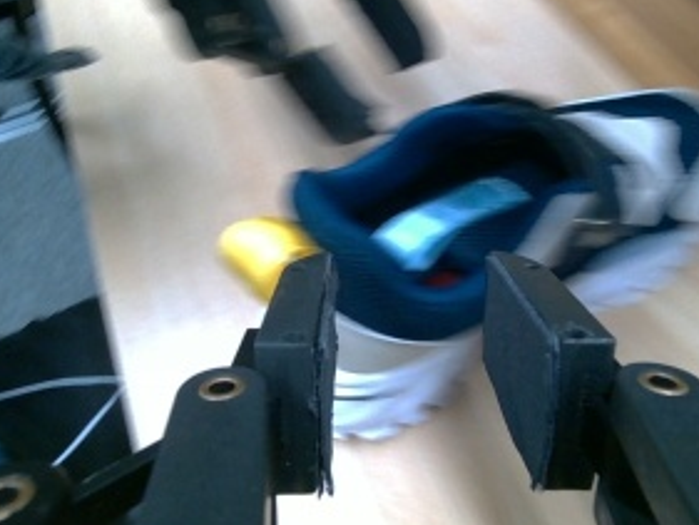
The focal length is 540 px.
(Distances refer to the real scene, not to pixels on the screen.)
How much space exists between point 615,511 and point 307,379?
4.3cm

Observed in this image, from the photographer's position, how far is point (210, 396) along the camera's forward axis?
0.222 feet

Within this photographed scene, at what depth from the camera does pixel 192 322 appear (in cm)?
25.7

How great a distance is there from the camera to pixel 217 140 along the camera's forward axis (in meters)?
0.31

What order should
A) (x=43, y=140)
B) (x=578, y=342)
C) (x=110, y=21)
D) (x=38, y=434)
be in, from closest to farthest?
(x=578, y=342)
(x=38, y=434)
(x=110, y=21)
(x=43, y=140)

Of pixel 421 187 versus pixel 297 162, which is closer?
pixel 421 187

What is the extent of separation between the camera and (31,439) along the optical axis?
29.4 centimetres

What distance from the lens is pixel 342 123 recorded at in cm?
19.5

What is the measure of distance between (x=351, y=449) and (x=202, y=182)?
0.531ft

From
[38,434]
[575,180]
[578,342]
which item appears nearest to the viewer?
[578,342]

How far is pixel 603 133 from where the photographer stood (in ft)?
0.71

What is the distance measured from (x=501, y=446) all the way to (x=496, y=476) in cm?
1.2

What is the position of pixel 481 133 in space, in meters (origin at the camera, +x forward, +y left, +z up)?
(0.187, -0.046, 0.045)

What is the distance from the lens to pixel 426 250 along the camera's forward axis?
0.19m

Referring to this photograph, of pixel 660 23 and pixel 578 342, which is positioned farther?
pixel 660 23

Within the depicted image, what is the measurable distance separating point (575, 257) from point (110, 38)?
0.33 meters

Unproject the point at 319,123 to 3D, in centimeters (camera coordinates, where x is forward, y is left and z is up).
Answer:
(20.0, 1.1, 5.2)

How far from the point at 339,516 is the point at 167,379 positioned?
0.316ft

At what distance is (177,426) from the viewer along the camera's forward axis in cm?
6.3

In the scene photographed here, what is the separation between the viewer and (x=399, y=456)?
218mm

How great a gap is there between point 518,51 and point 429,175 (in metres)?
0.17

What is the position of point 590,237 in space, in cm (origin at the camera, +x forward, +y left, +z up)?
(18.2, -8.3, 0.9)

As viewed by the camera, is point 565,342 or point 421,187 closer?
point 565,342
